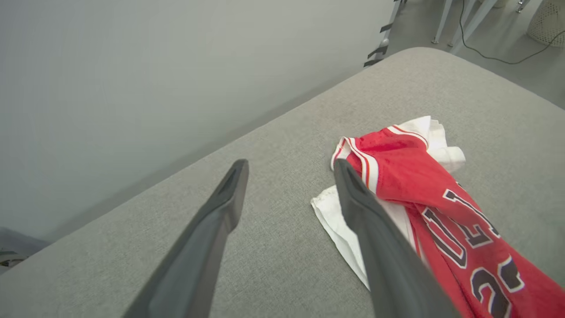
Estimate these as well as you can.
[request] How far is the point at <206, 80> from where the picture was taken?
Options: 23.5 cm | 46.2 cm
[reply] 46.2 cm
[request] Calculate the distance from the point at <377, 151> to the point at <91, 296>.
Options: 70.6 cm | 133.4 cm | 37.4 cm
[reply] 37.4 cm
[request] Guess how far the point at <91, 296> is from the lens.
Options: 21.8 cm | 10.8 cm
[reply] 21.8 cm
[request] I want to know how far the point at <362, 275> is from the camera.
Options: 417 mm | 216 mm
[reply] 216 mm
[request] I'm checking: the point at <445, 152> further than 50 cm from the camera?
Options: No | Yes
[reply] No
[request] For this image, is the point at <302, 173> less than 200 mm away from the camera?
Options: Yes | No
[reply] No
